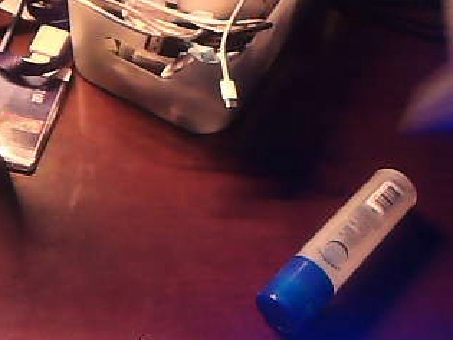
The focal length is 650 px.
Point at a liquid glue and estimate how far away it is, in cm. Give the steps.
Location: (311, 278)
Endpoints: (319, 231), (356, 267)
Span in the image = √((356 - 319)² + (267 - 231)²) = 52 px
True span ≈ 3.5 cm
Depth = focal length · true span / span in the image = 650 · 3.5 / 52 = 43.8 cm
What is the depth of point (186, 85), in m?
0.494
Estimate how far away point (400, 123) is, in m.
0.572
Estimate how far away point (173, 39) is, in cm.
46.5
